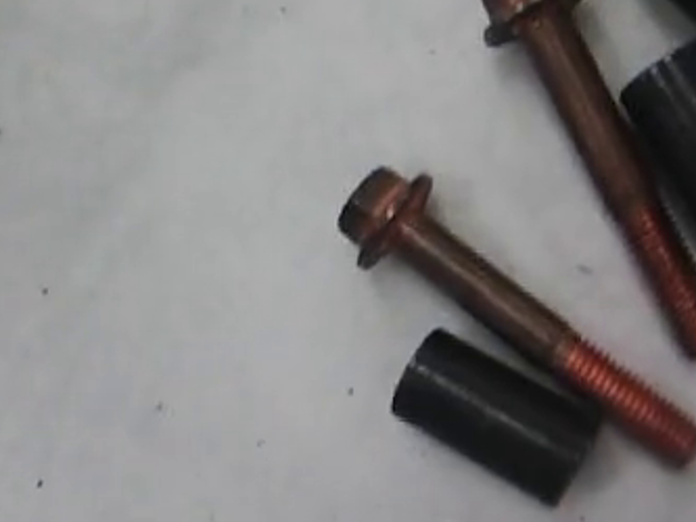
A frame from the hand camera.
| the bolt at column 515, row 316 depth | 17.5 cm |
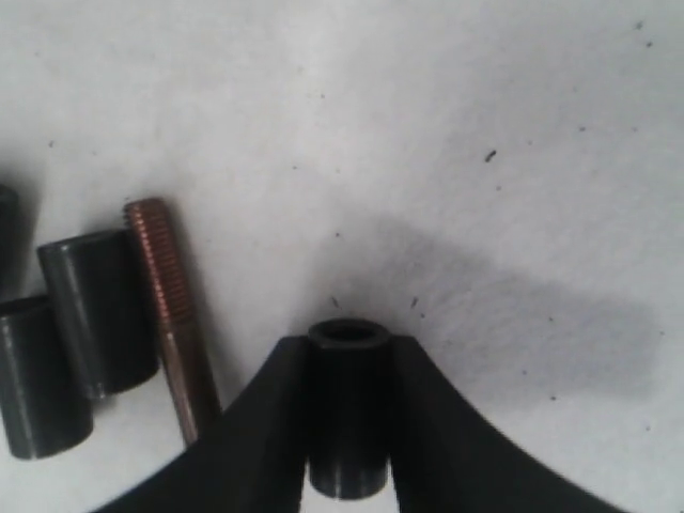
| the black sleeve at column 348, row 417 depth | 10.3 cm |
